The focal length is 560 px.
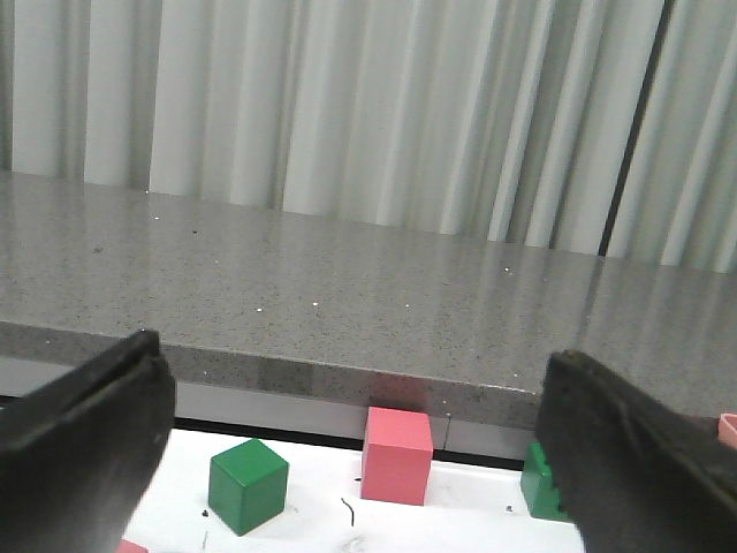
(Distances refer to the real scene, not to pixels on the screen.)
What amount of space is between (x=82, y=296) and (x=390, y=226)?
2.126 feet

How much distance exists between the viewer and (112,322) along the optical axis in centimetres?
59.2

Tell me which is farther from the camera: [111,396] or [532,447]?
[532,447]

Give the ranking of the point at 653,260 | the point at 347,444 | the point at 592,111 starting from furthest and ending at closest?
1. the point at 653,260
2. the point at 592,111
3. the point at 347,444

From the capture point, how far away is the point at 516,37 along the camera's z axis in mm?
1098

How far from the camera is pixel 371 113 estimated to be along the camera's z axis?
1.129m

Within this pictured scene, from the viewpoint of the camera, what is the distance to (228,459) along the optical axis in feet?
1.571

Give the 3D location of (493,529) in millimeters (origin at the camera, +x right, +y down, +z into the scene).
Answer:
(112, 251, 512)

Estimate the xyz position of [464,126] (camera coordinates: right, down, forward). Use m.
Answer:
(0.186, -0.244, 1.107)

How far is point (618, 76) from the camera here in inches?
43.14

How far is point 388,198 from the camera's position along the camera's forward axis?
3.806ft

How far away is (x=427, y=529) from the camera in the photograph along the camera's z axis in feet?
1.645

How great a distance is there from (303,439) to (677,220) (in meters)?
0.939

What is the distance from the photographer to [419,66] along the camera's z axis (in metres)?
1.090

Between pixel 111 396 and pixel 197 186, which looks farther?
pixel 197 186

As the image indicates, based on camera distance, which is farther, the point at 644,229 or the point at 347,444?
the point at 644,229

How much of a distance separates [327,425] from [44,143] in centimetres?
91.9

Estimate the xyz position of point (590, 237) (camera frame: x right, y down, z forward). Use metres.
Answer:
(0.463, -0.027, 1.190)

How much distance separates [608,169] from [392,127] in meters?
0.446

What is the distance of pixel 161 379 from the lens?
0.092 meters

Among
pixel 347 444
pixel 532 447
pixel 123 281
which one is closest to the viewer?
pixel 532 447

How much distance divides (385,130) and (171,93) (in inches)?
16.62

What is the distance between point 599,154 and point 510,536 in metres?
0.841
